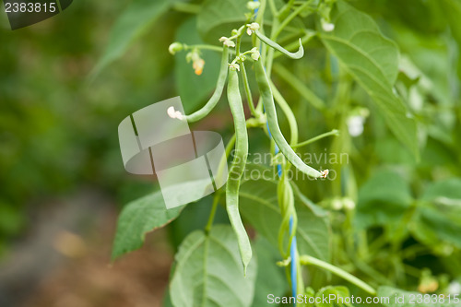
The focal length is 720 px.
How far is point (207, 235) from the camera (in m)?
0.553
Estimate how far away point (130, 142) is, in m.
0.531
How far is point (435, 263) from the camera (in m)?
0.724
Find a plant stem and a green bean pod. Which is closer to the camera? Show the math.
Plant stem: at (337, 272), depth ≈ 49.3 cm
Green bean pod: at (237, 166), depth ≈ 41.3 cm
Comparison: 41.3 < 49.3
Answer: green bean pod
